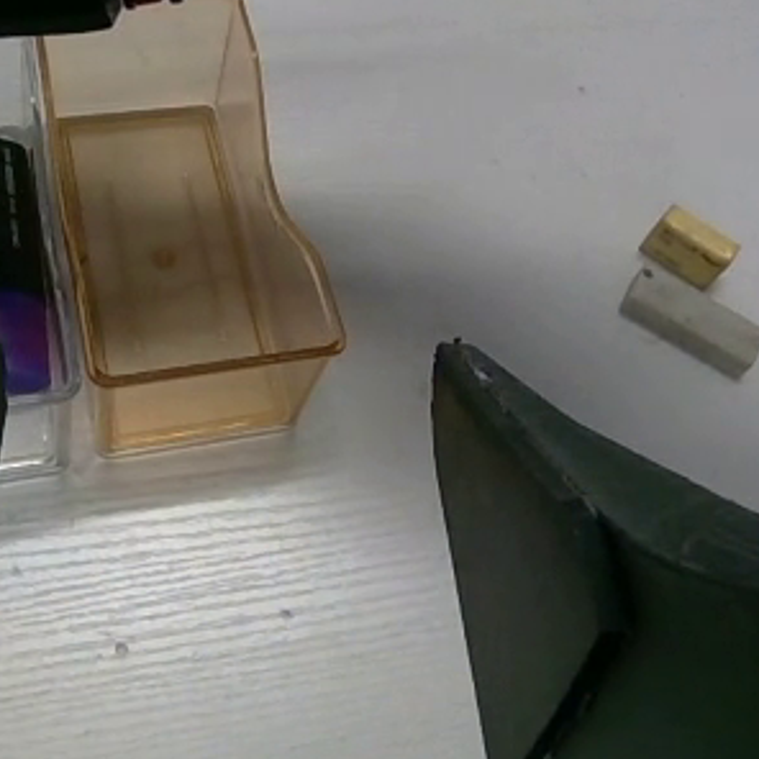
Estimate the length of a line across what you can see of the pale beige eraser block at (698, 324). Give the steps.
True span ≈ 5.5 cm
Opposite edges: (632, 286), (756, 358)
Apparent span = √((756 − 632)² + (358 − 286)²) = 143 px
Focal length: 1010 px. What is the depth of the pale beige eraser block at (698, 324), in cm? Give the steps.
Depth = focal length × true span ÷ apparent span = 1010 × 5.5 ÷ 143 = 38.8 cm
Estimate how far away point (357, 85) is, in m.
0.461
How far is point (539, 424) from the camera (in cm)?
10.7
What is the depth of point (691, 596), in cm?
6.1
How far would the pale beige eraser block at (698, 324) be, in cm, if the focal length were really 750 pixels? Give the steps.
Depth = focal length × true span ÷ apparent span = 750 × 5.5 ÷ 143 = 28.8 cm
